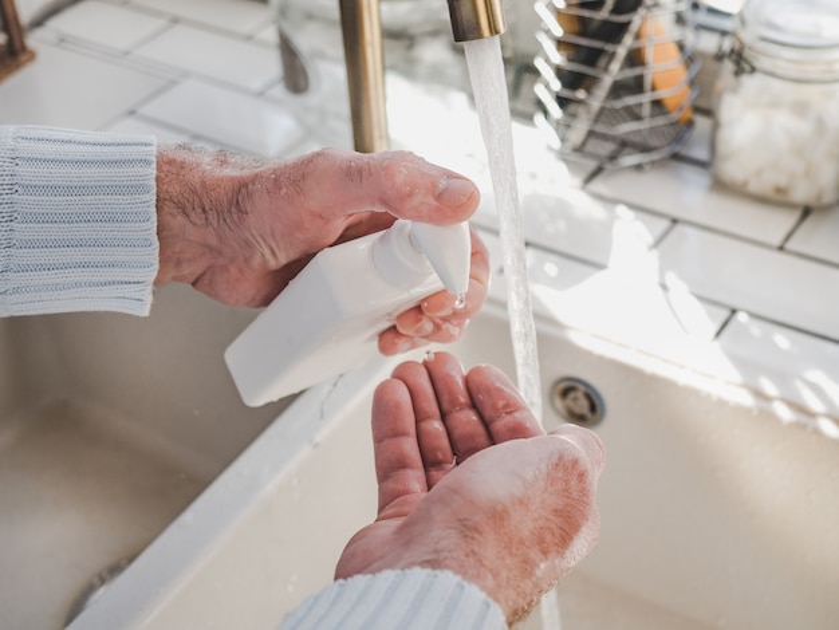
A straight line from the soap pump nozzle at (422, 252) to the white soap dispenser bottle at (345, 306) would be 1.9 in long.
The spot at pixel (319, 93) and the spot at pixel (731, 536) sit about 16.9 in from each other.
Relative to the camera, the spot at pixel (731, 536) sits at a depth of 40.9 in.
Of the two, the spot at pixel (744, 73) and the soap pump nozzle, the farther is the spot at pixel (744, 73).
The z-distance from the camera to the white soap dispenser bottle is 33.9 in.
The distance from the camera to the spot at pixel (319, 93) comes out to 48.8 in.
